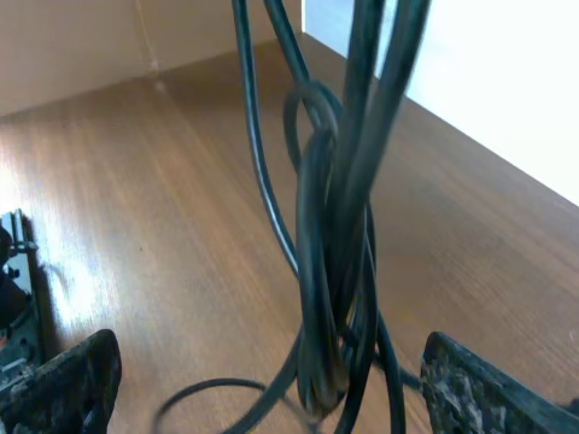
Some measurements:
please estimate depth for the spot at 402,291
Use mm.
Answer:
~508 mm
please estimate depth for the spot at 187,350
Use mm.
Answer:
~455 mm
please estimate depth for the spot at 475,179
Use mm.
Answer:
~650 mm
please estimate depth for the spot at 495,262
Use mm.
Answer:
~538 mm
